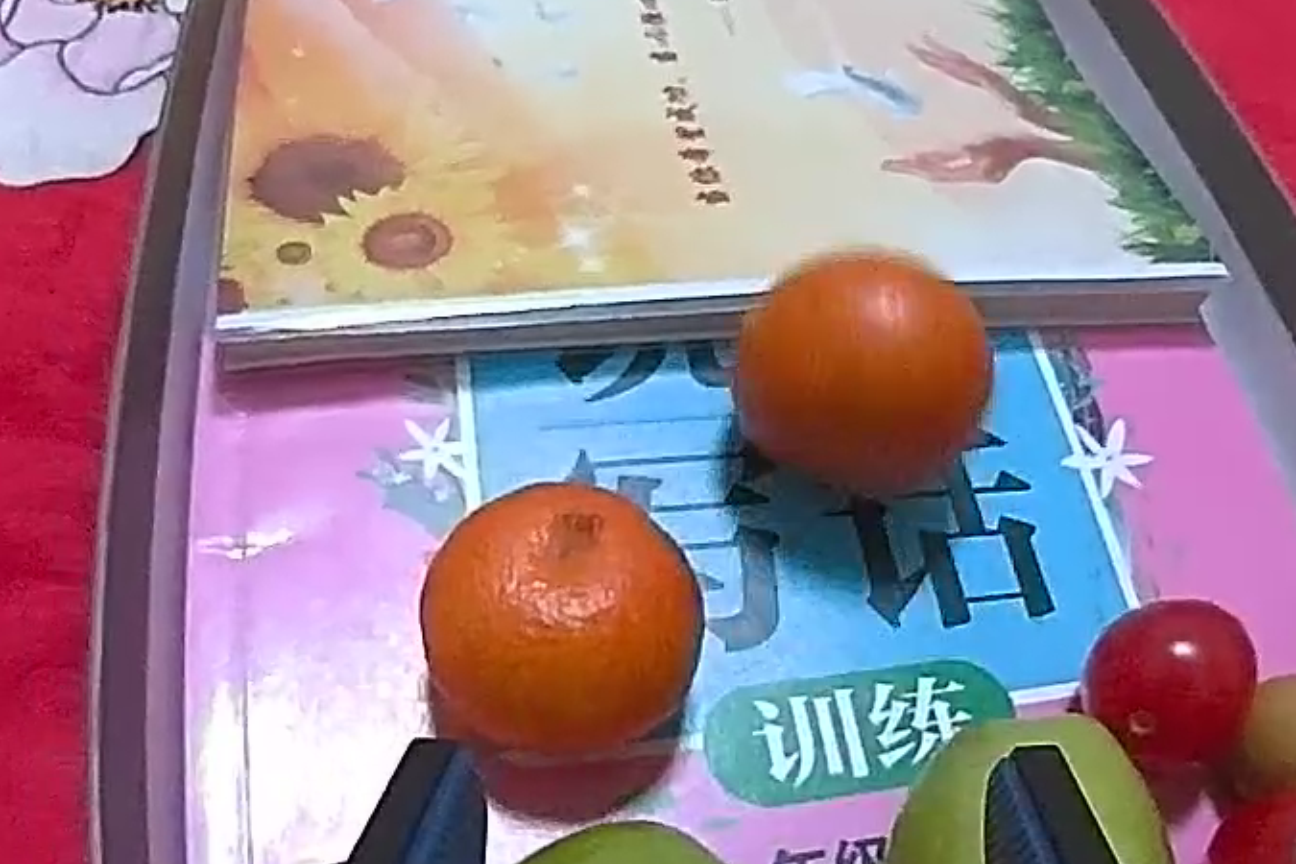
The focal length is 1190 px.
Prompt: Where along the depth axis is the tangerine near [561, 619], counting from the camera in inches? No need to be exact.
Response: 6 inches

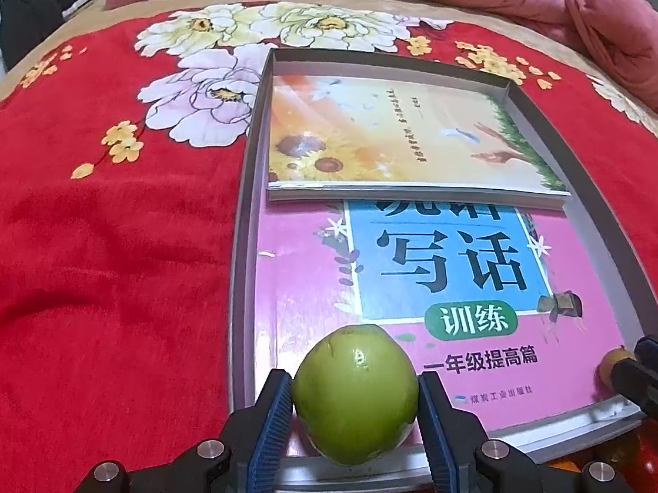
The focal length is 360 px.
Prompt: Where along the depth axis is the red floral blanket near [62, 278], counting from the camera in inches? No need to be exact.
Response: 6 inches

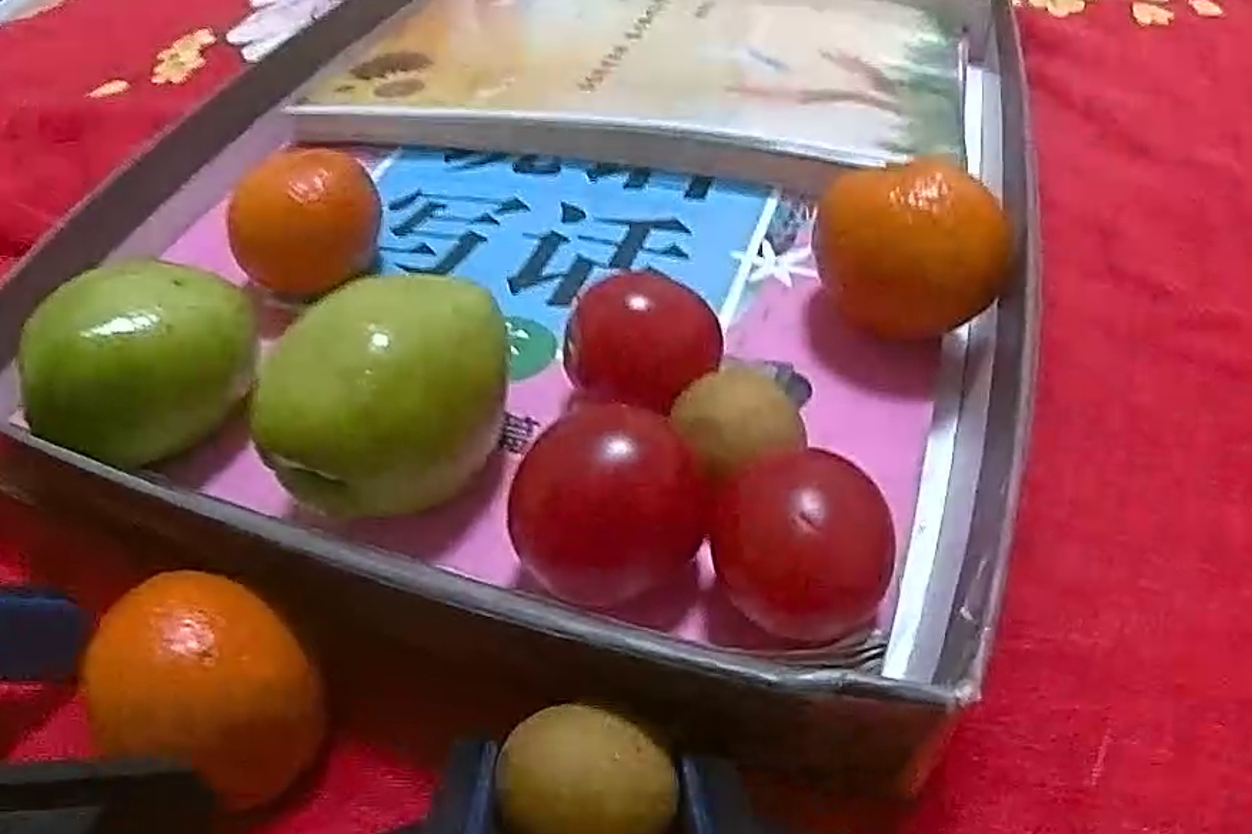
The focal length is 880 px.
Prompt: Where along the depth axis is the grey cardboard tray near [828, 716], counting from the camera in inches? No need to be exact.
Response: 4 inches

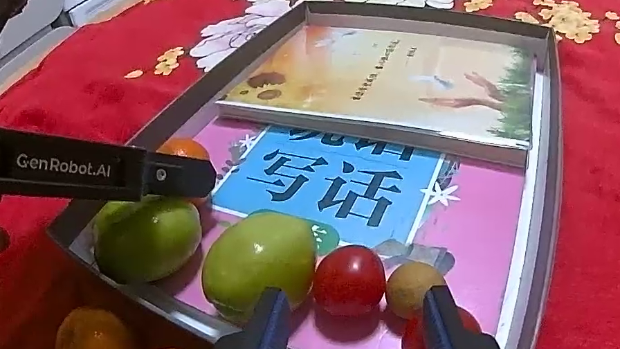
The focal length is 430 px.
Prompt: Where along the depth axis is the tray near [496, 255], counting from the camera in inches? No need to be exact.
Response: 7 inches

